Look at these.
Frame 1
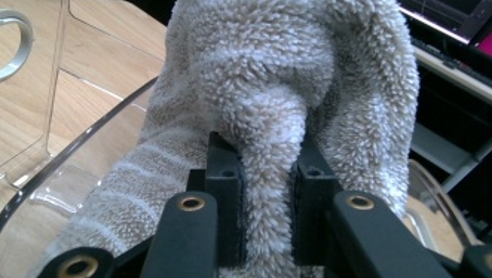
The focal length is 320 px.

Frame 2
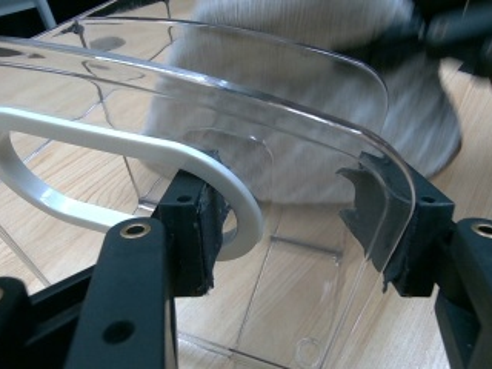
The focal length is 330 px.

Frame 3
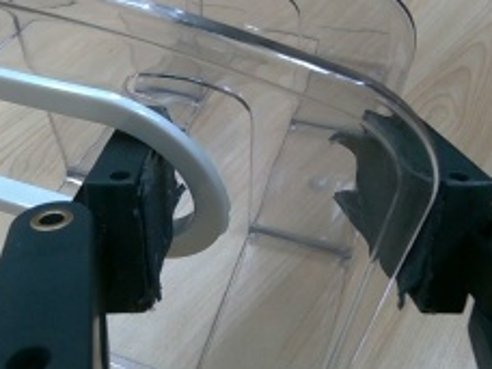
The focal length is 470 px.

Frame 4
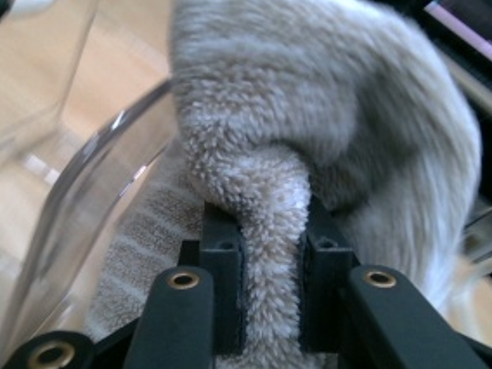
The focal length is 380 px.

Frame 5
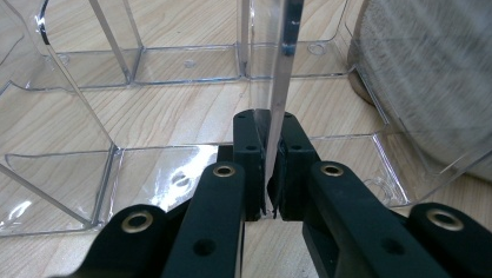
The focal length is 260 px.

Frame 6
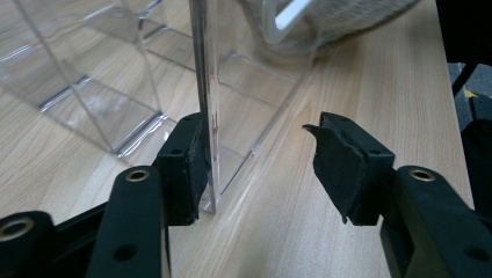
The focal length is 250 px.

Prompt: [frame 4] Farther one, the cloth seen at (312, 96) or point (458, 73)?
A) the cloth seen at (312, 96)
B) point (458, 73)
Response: B)

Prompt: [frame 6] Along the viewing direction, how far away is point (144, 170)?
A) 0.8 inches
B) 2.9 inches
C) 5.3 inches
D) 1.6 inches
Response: B)

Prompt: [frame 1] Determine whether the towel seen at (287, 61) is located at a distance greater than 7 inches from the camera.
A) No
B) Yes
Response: A)

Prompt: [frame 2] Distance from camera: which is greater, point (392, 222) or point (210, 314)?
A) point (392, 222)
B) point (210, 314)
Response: B)

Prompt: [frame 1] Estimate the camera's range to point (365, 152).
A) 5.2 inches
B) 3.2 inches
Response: B)

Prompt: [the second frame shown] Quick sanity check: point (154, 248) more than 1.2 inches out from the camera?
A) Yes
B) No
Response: A)

